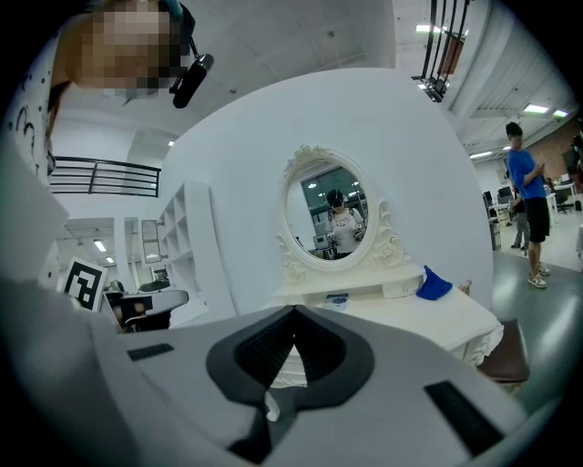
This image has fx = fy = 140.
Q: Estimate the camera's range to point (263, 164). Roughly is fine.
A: 88 cm.
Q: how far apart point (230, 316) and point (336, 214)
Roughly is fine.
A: 120 cm.
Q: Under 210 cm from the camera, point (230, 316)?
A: Yes.
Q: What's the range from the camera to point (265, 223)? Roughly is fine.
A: 90 cm.
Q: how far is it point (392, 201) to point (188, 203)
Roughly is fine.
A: 144 cm.
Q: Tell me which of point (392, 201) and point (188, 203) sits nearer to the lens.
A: Point (392, 201).
